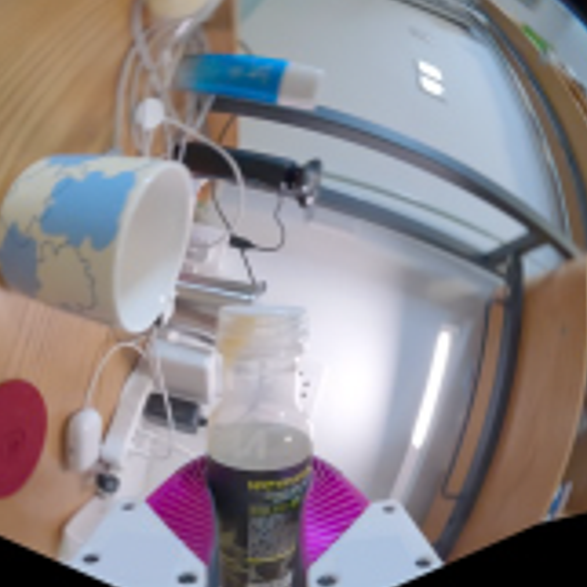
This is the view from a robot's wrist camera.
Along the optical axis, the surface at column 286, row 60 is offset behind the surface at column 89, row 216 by 12.8 cm.
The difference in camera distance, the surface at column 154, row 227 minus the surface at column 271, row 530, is 7.2 cm.
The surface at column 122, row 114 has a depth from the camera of 18.1 cm.
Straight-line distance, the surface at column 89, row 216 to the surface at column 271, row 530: 13.6 cm.
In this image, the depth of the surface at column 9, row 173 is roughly 9.7 cm.
